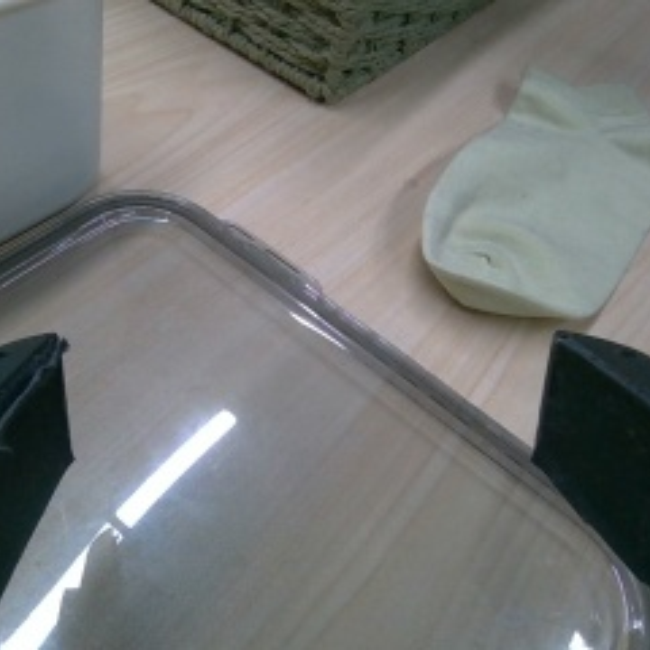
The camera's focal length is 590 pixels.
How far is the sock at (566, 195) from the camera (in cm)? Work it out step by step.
Actual size ≈ 7.9 cm
Endpoints: (491, 131), (636, 254)
Apparent size = √((636 − 491)² + (254 − 131)²) = 190 px
Depth = focal length × actual size ÷ apparent size = 590 × 7.9 ÷ 190 = 24.5 cm
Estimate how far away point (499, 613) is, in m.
0.139
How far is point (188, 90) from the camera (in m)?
0.246
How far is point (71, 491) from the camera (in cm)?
14.2
